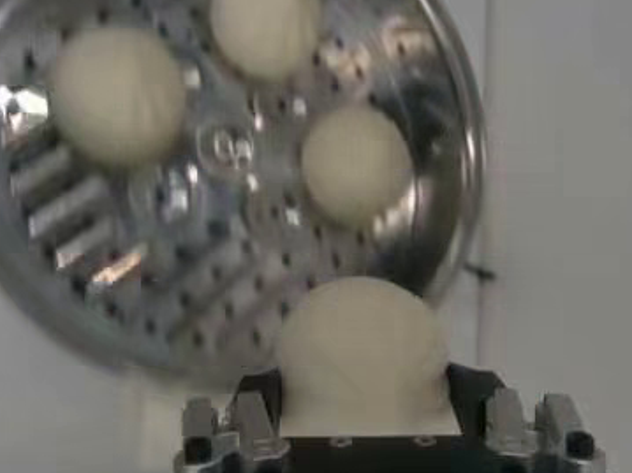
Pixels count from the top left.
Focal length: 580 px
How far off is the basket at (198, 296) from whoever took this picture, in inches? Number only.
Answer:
13.8
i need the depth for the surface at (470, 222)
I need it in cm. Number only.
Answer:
33.9
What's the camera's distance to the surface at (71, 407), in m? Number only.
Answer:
0.443
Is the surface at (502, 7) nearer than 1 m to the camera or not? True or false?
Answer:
True
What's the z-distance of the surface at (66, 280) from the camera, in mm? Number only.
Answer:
322
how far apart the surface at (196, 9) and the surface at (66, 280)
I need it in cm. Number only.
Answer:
19.1
